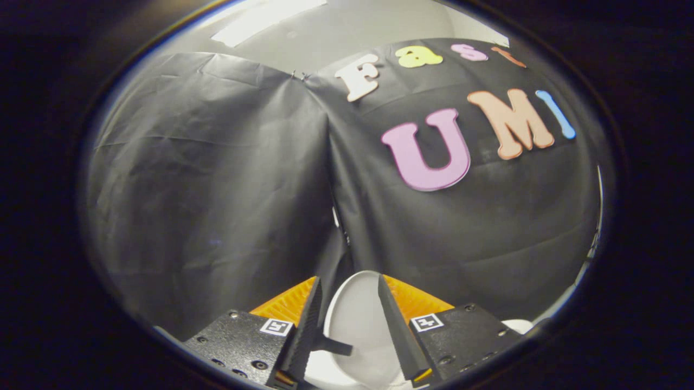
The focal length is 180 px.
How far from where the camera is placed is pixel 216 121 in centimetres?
38.6

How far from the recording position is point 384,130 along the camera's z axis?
0.664m

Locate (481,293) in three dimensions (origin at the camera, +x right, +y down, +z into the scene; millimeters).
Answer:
(451, 376, 381)

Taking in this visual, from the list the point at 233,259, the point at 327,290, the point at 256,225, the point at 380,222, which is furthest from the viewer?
the point at 380,222

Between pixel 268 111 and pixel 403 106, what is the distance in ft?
1.873

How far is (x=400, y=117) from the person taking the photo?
2.064 ft

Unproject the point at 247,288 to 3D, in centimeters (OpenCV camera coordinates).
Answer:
(-22.9, 22.6, 28.0)

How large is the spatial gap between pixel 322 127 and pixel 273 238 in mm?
592

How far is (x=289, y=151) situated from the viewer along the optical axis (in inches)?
21.08

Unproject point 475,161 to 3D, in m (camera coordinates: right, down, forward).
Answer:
(0.415, -0.144, 0.465)

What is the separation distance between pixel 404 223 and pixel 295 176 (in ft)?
1.290

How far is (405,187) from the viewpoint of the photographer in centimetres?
59.0

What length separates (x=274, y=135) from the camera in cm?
53.7

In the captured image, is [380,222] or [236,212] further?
[380,222]

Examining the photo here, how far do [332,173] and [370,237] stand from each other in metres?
0.327

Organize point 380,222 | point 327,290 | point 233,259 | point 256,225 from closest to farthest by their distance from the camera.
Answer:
point 233,259
point 256,225
point 327,290
point 380,222

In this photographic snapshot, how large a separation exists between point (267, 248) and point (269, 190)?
173 millimetres

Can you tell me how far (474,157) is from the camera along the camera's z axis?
0.466 meters

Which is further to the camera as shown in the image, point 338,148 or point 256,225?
point 338,148

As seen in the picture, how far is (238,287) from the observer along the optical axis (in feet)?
0.875

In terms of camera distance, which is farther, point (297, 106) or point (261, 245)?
point (297, 106)

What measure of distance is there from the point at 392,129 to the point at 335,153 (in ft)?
0.869

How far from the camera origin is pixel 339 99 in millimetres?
808
